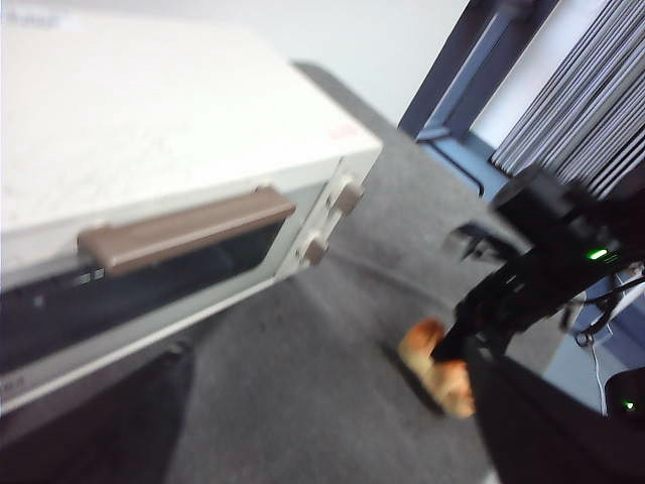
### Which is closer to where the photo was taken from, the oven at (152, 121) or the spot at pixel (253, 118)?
the oven at (152, 121)

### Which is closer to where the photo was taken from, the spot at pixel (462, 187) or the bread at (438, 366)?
the bread at (438, 366)

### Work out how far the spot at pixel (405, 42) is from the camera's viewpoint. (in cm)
136.2 cm

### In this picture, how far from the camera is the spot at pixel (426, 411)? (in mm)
496 mm

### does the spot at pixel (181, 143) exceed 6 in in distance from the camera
yes

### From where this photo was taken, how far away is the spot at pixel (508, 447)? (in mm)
95 mm

